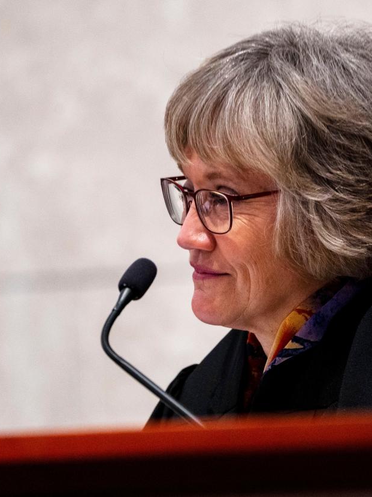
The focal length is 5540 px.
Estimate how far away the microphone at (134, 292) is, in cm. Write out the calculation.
Edge pixels: (141, 257), (189, 421)
Real size across the view ≈ 14.2 cm
Size in the image = √((189 − 141)² + (421 − 257)²) = 171 px
Distance from the camera = focal length × real size / size in the image = 5540 × 14.2 / 171 = 460.0 cm
